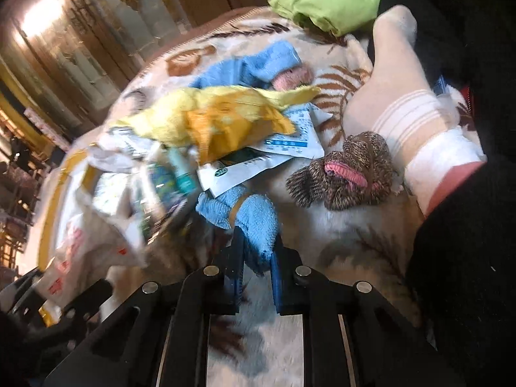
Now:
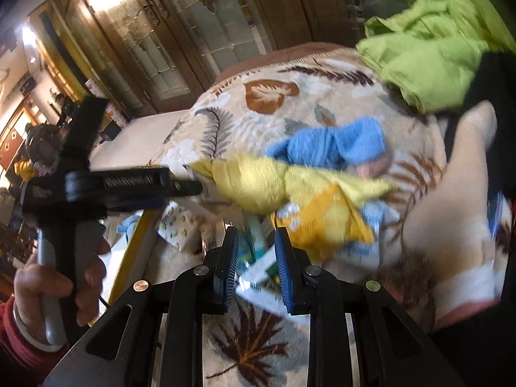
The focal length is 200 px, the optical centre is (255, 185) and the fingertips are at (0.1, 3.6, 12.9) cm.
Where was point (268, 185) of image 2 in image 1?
[179, 106]
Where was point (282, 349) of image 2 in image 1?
[243, 295]
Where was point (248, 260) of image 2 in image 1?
[171, 188]
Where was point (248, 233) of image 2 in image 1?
[171, 165]
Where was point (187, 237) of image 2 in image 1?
[120, 197]
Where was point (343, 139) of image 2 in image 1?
[254, 62]
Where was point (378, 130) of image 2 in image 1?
[289, 47]
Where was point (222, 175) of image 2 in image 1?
[139, 121]
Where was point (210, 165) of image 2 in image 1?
[128, 118]
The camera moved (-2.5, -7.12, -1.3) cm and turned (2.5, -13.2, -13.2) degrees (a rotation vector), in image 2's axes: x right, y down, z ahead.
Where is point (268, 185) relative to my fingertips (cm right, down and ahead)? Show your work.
Same point in image 1: (179, 106)
Lens distortion: too large to triangulate
Depth by eye ~ 18.5 cm
Right of the camera = (x - centre x) * depth / focal length = (268 - 255) * 18.5 / 200 = 1.2 cm
Down from the camera = (y - centre y) * depth / focal length = (185 - 185) * 18.5 / 200 = 0.0 cm
Offset = (right, down, depth) - fingertips = (1.2, 0.0, 18.5) - (0.1, 3.6, 12.9) = (1.1, -3.6, 5.6) cm
Between the fingers? no
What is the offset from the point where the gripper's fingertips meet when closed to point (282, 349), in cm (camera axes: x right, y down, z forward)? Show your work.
Same point in image 1: (243, 295)
Lens distortion: too large to triangulate
Depth by eye ~ 14.3 cm
Right of the camera ~ 2.7 cm
Down from the camera ~ 15.8 cm
Offset = (right, down, depth) - fingertips = (2.7, 15.8, 14.3) - (0.1, 3.6, 12.9) = (2.6, 12.2, 1.4) cm
Between the fingers? no
